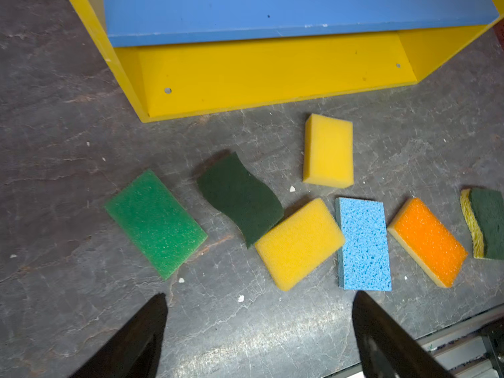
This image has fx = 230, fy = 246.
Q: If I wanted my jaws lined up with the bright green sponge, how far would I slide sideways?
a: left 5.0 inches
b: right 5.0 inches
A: a
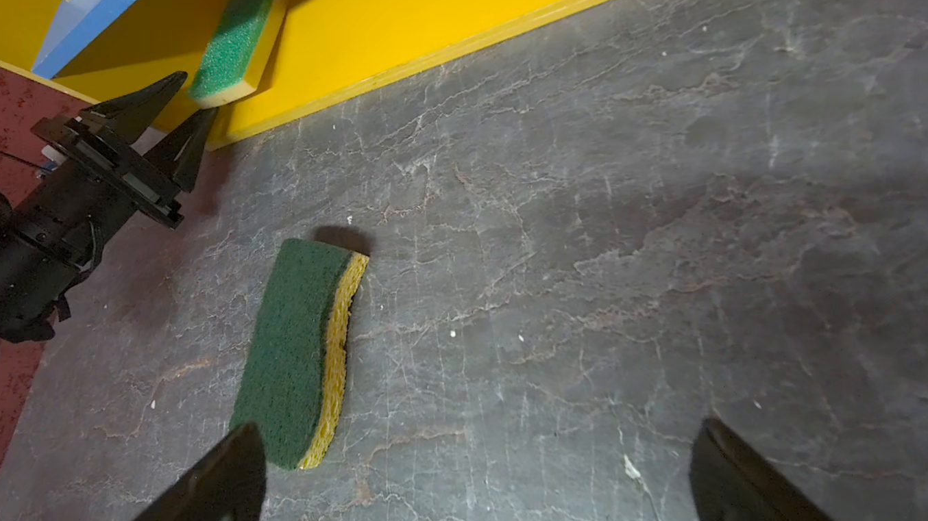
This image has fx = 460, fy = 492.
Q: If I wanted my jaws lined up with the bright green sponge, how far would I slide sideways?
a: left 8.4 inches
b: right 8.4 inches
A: a
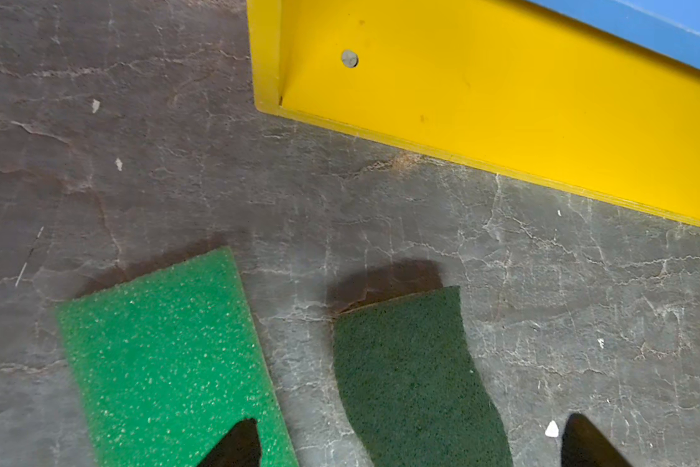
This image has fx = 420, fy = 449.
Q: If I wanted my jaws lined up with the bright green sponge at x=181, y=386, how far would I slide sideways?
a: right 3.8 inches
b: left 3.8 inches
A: b
